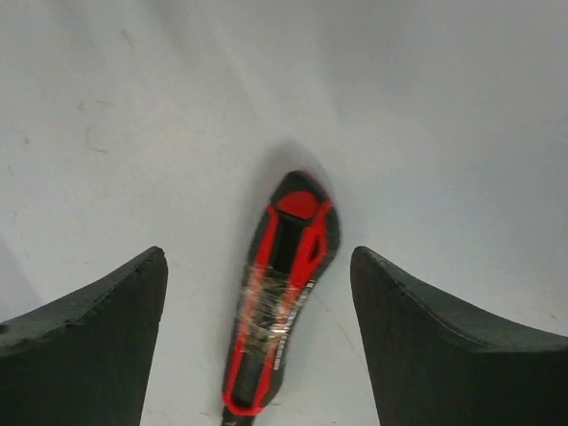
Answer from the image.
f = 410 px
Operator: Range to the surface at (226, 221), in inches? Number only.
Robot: 8.7
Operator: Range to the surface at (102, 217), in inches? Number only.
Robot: 9.9
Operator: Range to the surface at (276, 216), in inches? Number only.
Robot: 7.5
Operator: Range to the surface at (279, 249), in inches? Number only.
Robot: 7.6
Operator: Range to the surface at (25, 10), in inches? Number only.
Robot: 8.9
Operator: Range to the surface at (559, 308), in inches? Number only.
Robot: 7.1
